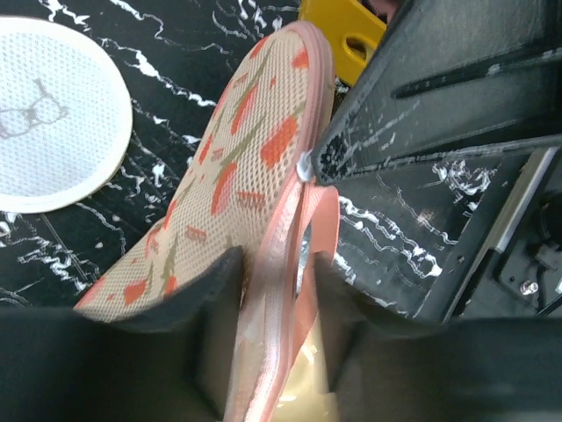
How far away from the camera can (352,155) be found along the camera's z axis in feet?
0.364

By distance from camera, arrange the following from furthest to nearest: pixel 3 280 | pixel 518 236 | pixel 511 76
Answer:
1. pixel 518 236
2. pixel 3 280
3. pixel 511 76

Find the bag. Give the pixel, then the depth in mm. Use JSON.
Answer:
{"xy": [246, 158], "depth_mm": 155}

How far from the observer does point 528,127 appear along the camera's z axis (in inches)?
3.89

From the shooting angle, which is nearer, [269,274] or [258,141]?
[269,274]

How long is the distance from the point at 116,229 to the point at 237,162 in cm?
19.1

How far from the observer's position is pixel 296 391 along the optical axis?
0.304m

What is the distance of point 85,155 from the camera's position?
11.69 inches

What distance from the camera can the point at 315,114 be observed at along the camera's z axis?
0.424ft

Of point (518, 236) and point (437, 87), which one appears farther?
point (518, 236)

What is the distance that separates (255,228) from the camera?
134 millimetres

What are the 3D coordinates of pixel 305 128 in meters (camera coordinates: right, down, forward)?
(0.009, -0.032, 0.128)

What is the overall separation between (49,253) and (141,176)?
100 millimetres

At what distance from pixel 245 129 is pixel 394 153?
0.084m

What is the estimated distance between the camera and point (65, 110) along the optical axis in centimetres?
29.7

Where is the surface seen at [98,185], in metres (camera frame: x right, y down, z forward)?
(-0.158, -0.024, 0.292)

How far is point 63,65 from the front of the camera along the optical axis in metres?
0.298

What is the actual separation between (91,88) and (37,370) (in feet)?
1.066
